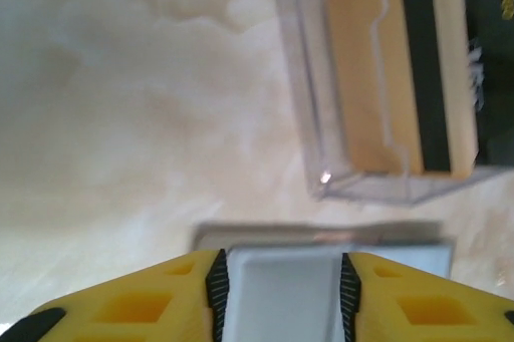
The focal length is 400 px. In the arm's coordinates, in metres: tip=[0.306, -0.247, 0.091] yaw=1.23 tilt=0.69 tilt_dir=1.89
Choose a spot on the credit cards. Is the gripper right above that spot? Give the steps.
Credit cards: pixel (439, 62)
Spot straight below the gripper: (178, 200)
Offset right in the picture ≈ 0.088 m
Offset up in the picture ≈ 0.057 m
Picture right, in the arm's axes = (cos(yaw), sin(yaw)) = (cos(1.23), sin(1.23)) = (0.334, 0.942)
Picture up, in the arm's axes = (-sin(yaw), cos(yaw)) = (-0.942, 0.334)
Move = offset right * picture right + offset up * picture up = 0.088 * (0.334, 0.942) + 0.057 * (-0.942, 0.334) = (-0.024, 0.102) m
Target = tip + move = (0.306, -0.247) + (-0.024, 0.102) = (0.282, -0.145) m
Distance to move = sqrt((-0.024)^2 + 0.102^2) = 0.105 m
Lined up (within 0.02 m)? 0.105 >= 0.02, so no
